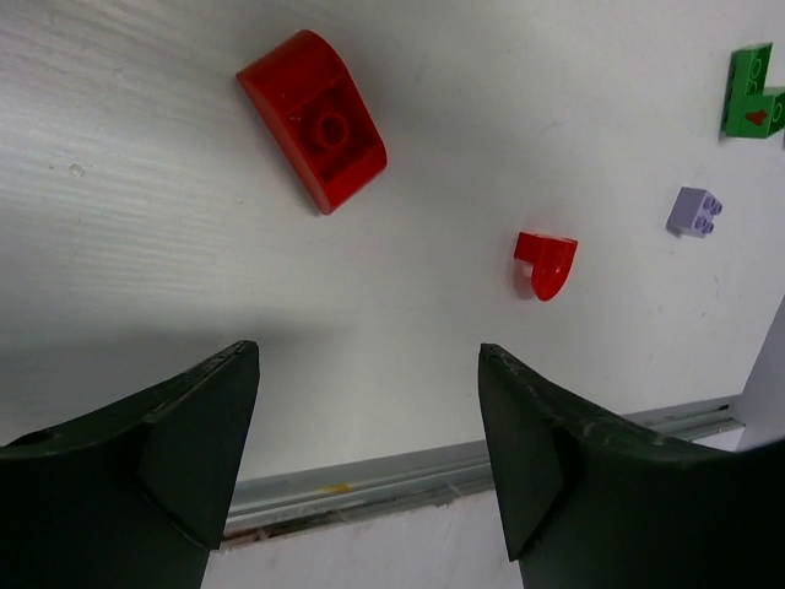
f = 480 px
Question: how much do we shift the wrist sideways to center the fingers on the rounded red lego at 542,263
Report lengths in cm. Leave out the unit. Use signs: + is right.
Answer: 9.8

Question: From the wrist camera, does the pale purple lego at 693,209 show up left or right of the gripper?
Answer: right

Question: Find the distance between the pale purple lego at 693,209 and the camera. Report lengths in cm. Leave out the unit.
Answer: 37.2

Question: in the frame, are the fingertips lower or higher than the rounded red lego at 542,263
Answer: lower

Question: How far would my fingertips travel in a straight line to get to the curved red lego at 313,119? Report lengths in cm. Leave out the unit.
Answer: 8.8

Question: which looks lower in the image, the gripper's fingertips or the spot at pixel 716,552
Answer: the spot at pixel 716,552

